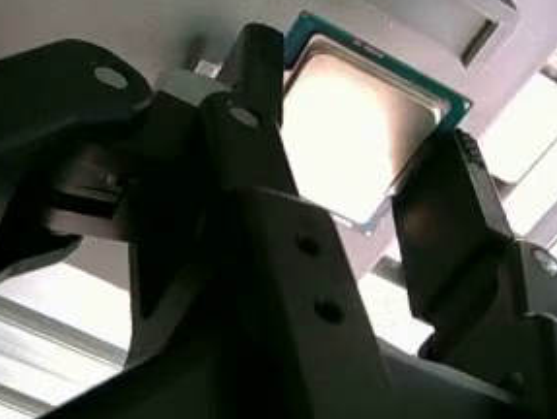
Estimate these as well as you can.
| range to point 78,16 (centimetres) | 18.8 |
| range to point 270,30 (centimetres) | 14.1 |
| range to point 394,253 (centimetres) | 23.3 |
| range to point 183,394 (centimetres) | 7.3 |
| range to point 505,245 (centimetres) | 12.5 |
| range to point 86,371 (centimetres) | 26.9 |
